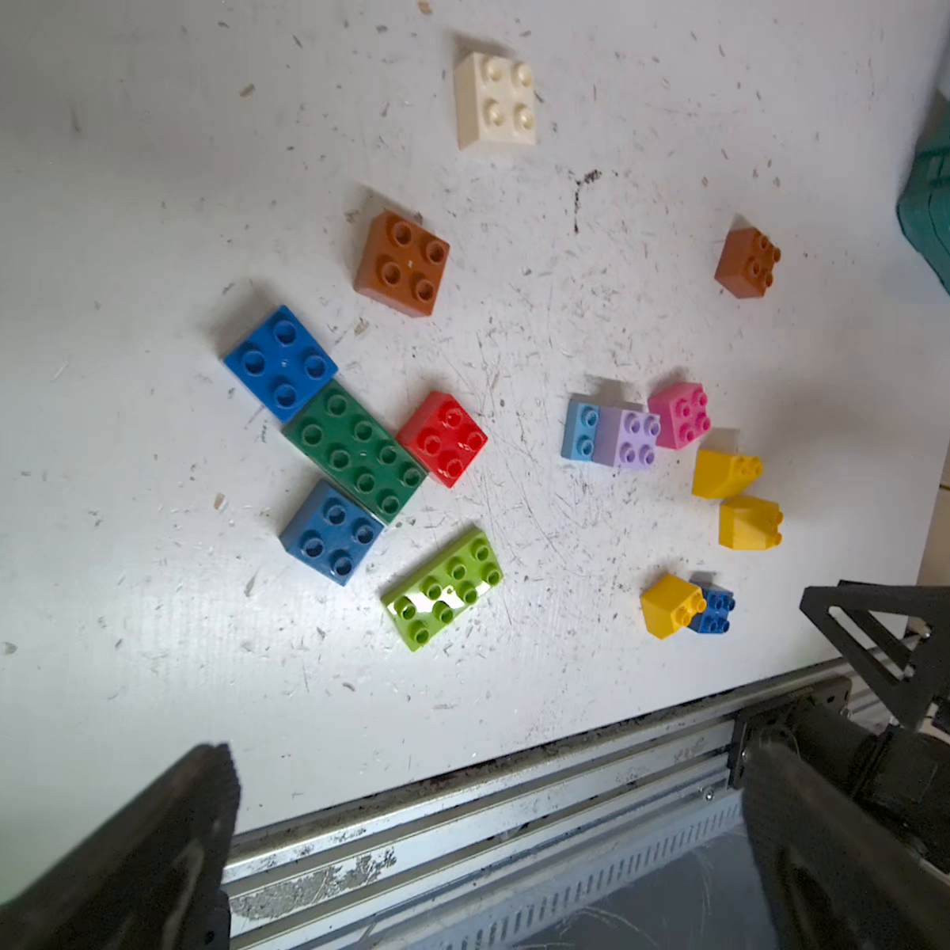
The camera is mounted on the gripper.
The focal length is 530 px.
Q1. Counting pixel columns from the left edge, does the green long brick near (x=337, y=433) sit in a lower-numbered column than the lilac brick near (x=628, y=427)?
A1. Yes

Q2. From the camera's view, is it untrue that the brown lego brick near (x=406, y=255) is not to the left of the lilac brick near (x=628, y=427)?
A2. Yes

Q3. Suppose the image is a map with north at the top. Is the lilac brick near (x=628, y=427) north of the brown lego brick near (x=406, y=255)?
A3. No

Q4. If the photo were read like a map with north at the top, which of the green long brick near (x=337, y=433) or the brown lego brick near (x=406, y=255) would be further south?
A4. The green long brick

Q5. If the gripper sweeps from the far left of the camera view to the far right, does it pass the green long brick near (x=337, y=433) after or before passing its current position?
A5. Before

